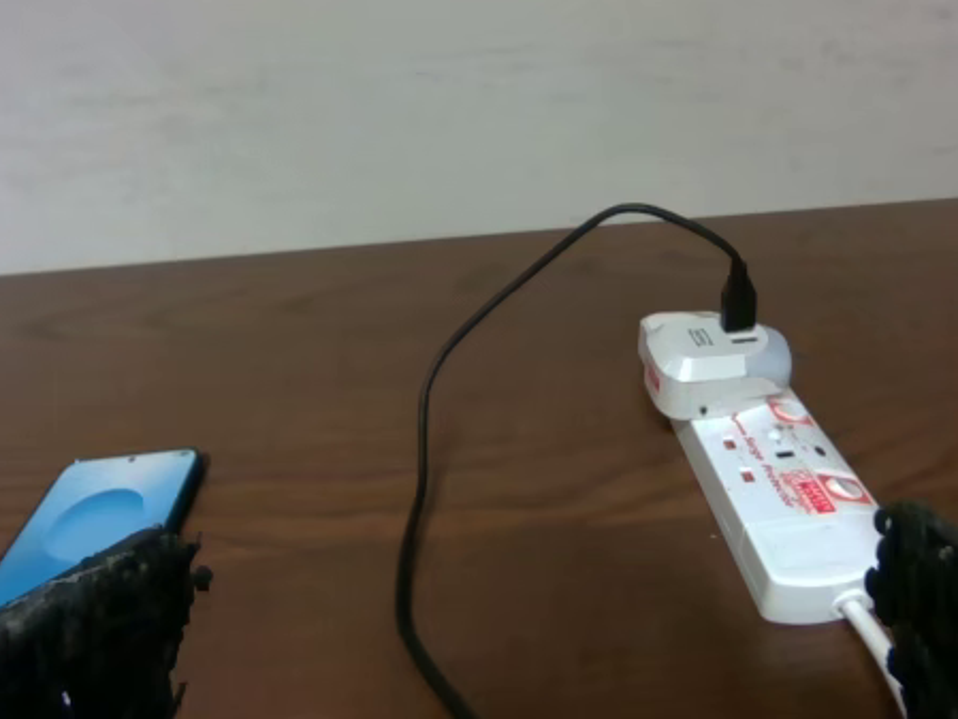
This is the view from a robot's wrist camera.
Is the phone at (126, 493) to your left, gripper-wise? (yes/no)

yes

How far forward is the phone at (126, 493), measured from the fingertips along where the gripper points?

20.5 centimeters along the approach axis.

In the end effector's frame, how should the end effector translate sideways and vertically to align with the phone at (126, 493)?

Go 19.3 centimeters to the left and 14.4 centimeters down.

